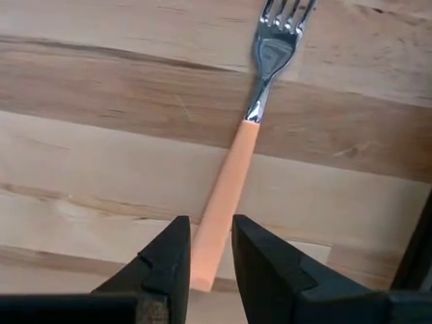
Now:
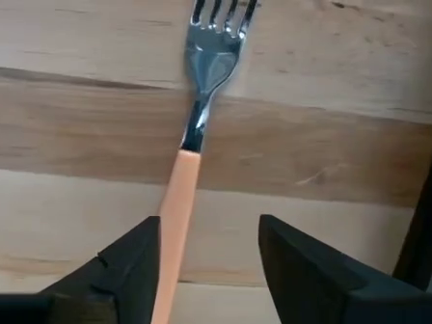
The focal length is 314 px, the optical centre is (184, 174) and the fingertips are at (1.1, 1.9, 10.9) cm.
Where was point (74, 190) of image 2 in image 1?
[155, 148]
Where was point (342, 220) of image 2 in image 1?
[368, 189]
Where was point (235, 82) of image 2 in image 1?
[290, 69]
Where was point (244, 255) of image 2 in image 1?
[286, 211]
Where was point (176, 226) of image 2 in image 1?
[234, 182]
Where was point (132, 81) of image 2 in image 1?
[211, 64]
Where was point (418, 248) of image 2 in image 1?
out of view
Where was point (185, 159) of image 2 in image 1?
[246, 131]
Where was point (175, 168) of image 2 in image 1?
[238, 135]
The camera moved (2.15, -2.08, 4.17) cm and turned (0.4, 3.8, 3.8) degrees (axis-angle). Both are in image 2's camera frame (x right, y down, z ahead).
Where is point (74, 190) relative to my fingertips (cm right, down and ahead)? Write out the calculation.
In image 1: (155, 148)
Lens distortion: small
Without the rotation = (155, 148) rotated by (-0.4, -3.8, -3.8) degrees = (132, 153)
Shift in x = 132 - 74 = 58 px
Pixels from centre = 132 - 184 = -52 px
Depth = (focal length * move right - pixels from centre * move ahead) / shift = (314 * 2.15 - (-52) * 4.17) / 58 = (675.1 - (-216.84)) / 58 = 891.94 / 58 = 15.4 cm
Right of the camera = (x - centre x) * depth / focal length = (74 - 184) * 15.4 / 314 = -5.4 cm
Down from the camera = (y - centre y) * depth / focal length = (190 - 174) * 15.4 / 314 = 0.8 cm
Offset = (right, down, depth) - fingertips = (-5.4, 0.8, 15.4) - (1.1, 1.9, 10.9) = (-6.5, -1.1, 4.5) cm
Would closing now pinch that exact spot? no
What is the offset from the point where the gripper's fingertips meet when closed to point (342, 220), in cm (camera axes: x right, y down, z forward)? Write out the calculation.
In image 1: (368, 189)
Lens distortion: small
Without the rotation = (368, 189) rotated by (-0.4, -3.8, -3.8) degrees = (342, 180)
Shift in y = 180 - 220 = -40 px
Pixels from centre = 180 - 174 = 6 px
Depth = (focal length * move down - pixels from centre * move ahead) / shift = (314 * (-2.08) - 6 * 4.17) / (-40) = (-653.12 - 25.02) / (-40) = -678.14 / (-40) = 17.0 cm
Right of the camera = (x - centre x) * depth / focal length = (342 - 184) * 17.0 / 314 = 8.6 cm
Down from the camera = (y - centre y) * depth / focal length = (220 - 174) * 17.0 / 314 = 2.5 cm
Offset = (right, down, depth) - fingertips = (8.6, 2.5, 17.0) - (1.1, 1.9, 10.9) = (7.5, 0.6, 6.1) cm
Would closing now pinch that exact spot? no
